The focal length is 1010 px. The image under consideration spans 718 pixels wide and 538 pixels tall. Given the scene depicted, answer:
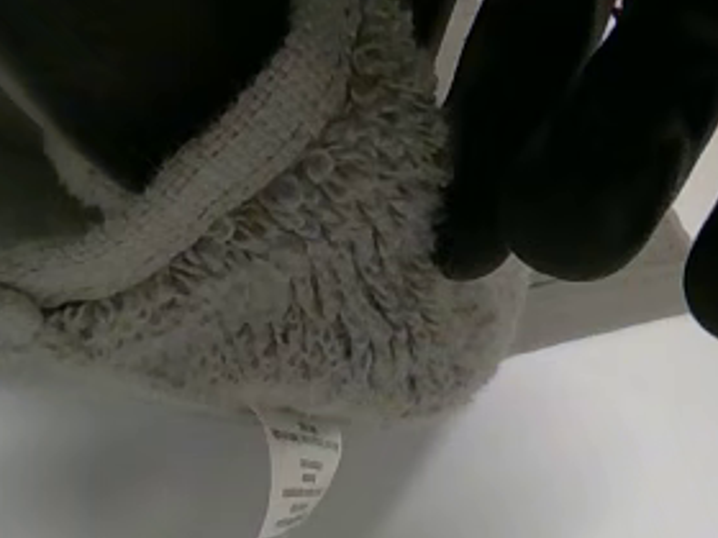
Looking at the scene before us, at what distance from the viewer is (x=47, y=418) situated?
0.666ft

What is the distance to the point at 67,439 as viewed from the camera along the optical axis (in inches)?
7.96

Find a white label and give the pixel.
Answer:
(278, 490)

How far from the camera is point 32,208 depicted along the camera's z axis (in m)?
0.239

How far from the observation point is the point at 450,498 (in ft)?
0.838

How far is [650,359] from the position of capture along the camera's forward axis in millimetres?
368

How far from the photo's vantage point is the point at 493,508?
0.859 feet

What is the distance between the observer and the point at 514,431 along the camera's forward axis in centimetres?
29.0

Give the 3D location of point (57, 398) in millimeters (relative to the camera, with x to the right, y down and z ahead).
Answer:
(-60, 26, 208)

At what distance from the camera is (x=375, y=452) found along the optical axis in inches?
9.96
